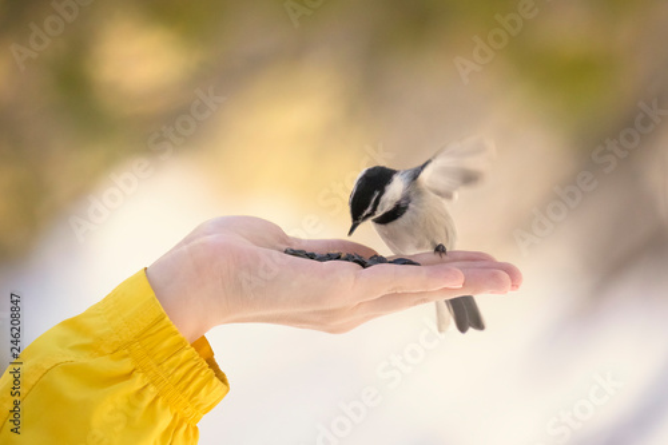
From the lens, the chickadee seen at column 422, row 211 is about 494 mm away.
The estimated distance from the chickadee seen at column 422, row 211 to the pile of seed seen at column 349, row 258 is 59 mm.
